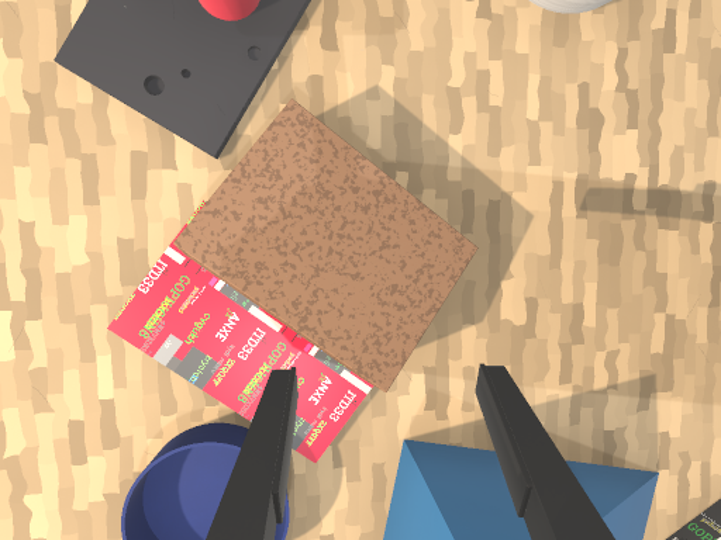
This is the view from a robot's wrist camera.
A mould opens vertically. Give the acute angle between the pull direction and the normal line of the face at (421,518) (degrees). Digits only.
90
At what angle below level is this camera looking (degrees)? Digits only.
81
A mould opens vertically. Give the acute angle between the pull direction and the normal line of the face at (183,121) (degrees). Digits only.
0
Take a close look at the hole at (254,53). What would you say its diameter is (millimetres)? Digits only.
7
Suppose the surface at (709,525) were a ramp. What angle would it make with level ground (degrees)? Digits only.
90
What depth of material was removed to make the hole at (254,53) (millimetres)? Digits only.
3
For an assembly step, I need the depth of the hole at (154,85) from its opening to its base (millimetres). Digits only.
6
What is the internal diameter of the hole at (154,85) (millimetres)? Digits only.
10
